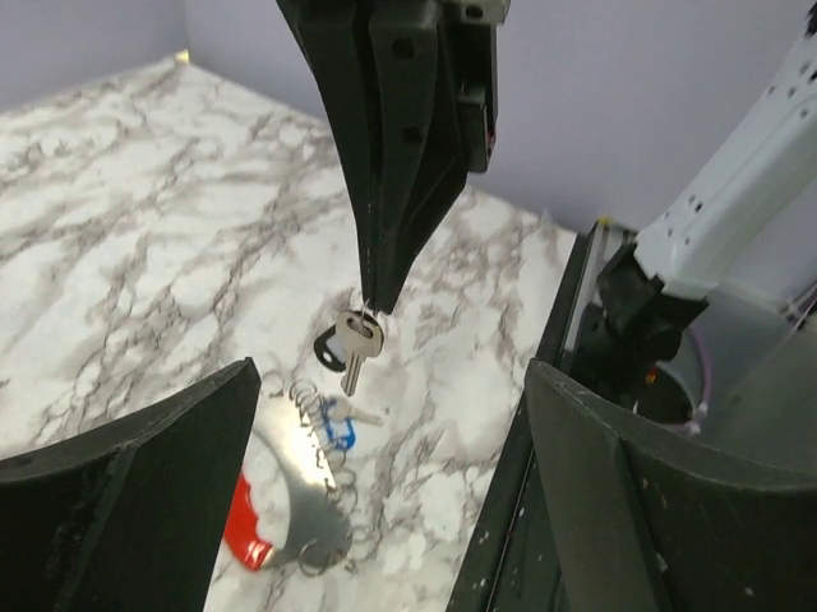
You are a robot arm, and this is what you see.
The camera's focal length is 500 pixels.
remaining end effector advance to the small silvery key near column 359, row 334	2 inches
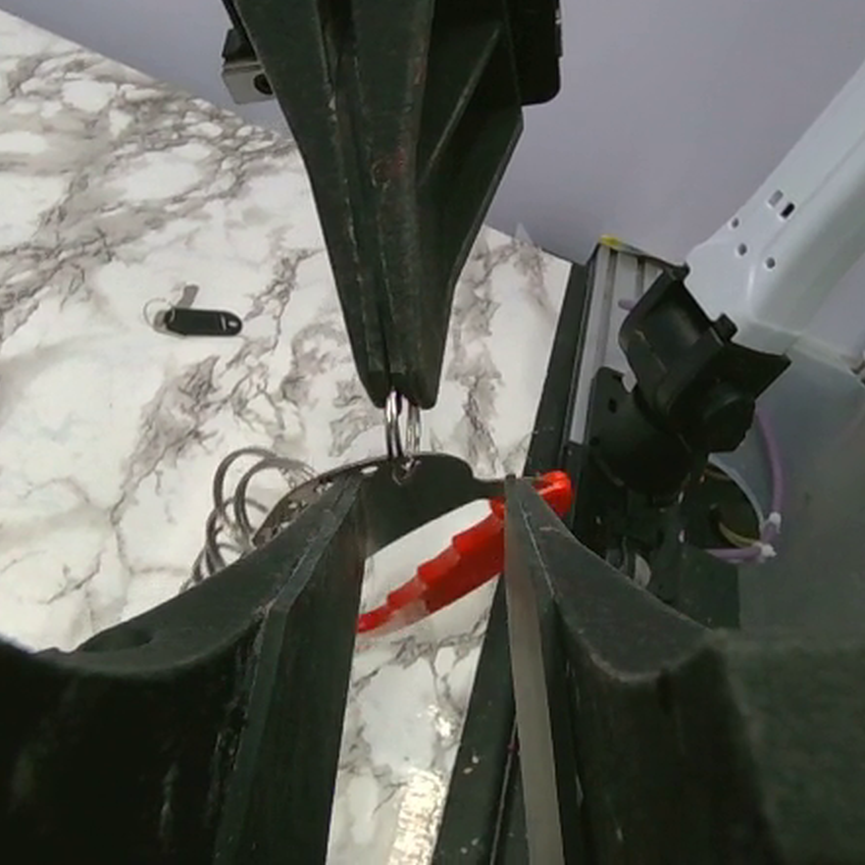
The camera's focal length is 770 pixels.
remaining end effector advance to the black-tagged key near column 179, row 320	11 inches
